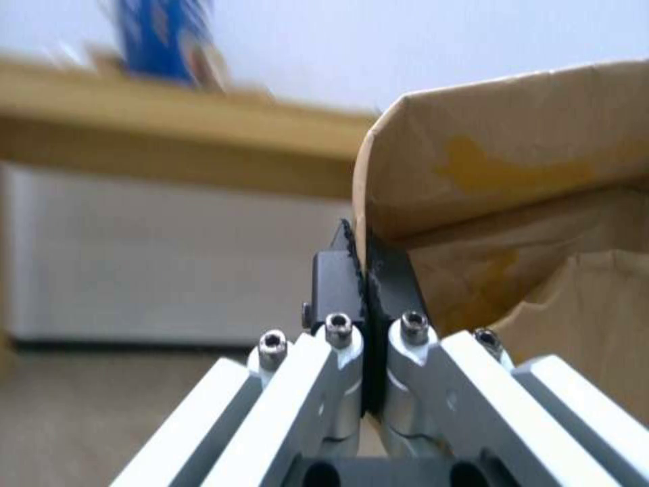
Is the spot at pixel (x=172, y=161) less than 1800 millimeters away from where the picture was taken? Yes
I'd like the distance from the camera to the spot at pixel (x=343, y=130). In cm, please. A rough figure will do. 98 centimeters
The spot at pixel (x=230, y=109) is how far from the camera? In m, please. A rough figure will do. 0.93 meters
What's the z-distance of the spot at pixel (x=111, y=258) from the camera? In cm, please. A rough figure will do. 139 centimeters
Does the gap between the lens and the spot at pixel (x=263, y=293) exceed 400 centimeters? No
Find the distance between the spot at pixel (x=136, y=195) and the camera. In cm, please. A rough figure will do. 135 centimeters
